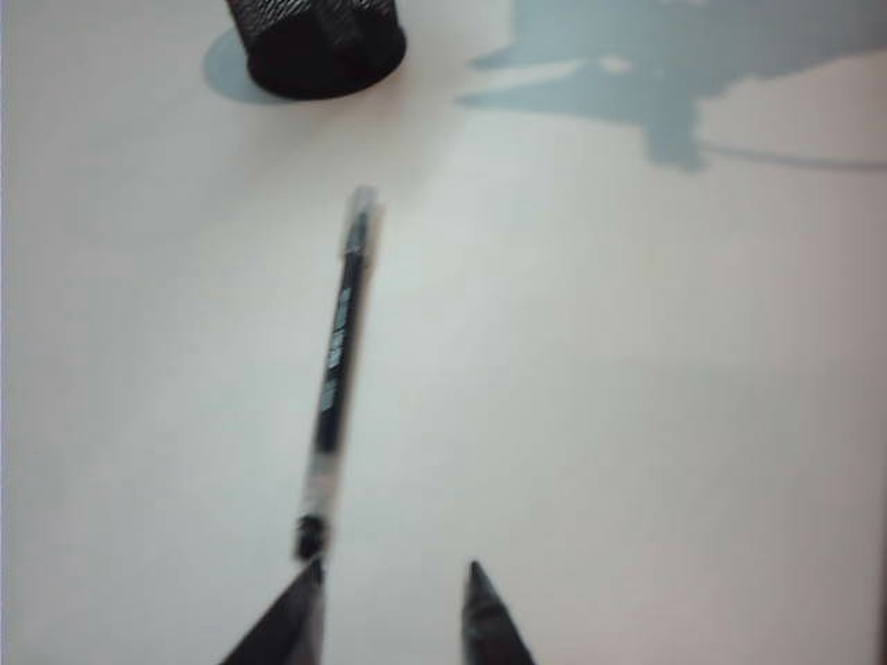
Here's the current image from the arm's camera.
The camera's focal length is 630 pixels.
Operator: If I want the jaws centered on the pen container at pixel (x=312, y=49) vertically in the wrist view, how far up or down do I go? Roughly is fine. Say it as you would aloud.
Robot: up fifty-two millimetres
Operator: Sideways, where's the pen container at pixel (x=312, y=49) compared to the fingertips? Roughly is fine. Say it as you would aloud.
Robot: left sixty-one millimetres
Operator: Along the gripper's pointing direction, how far is the fingertip plane from the pen container at pixel (x=312, y=49)? Roughly is fine. Say it as you would aloud.
Robot: two hundred sixty-three millimetres
